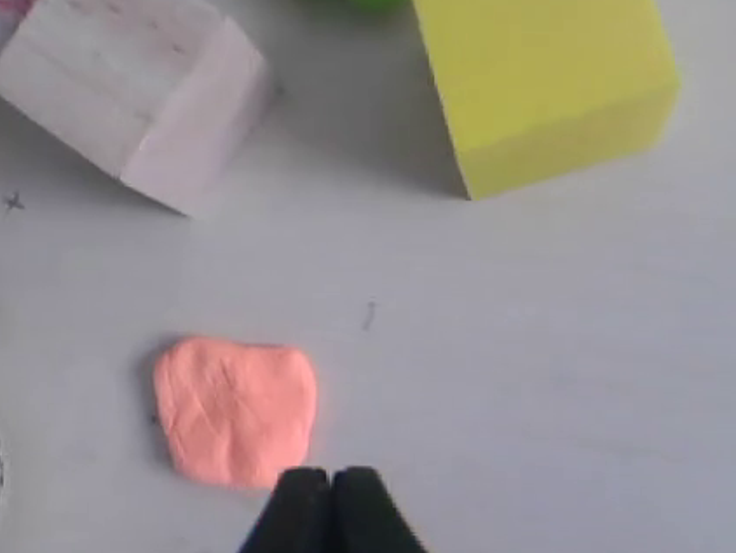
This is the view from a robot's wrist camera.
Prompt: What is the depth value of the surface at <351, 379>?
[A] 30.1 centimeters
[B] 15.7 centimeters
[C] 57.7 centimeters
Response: [A]

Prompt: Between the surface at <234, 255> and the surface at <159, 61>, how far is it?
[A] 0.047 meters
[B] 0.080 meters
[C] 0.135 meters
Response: [B]

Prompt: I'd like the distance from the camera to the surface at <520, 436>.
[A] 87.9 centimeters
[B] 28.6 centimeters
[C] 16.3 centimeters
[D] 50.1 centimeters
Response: [B]

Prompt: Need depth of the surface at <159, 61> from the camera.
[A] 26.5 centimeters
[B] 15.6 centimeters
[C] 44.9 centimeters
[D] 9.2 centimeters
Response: [A]

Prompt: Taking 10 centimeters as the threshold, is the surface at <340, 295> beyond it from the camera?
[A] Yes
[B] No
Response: [A]

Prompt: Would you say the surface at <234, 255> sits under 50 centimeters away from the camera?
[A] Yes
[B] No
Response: [A]

